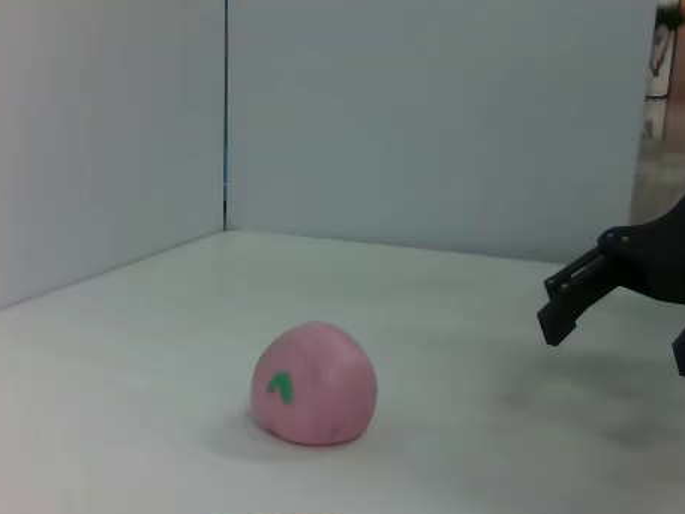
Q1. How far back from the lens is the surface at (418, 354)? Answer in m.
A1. 0.552 metres

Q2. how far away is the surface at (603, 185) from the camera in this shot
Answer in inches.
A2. 30.4 inches

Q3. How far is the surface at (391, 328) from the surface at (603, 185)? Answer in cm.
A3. 27.4 centimetres

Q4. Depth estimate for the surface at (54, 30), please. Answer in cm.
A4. 62.2 centimetres

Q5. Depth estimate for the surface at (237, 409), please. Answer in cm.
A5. 45.8 centimetres

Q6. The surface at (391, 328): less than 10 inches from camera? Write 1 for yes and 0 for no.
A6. 0

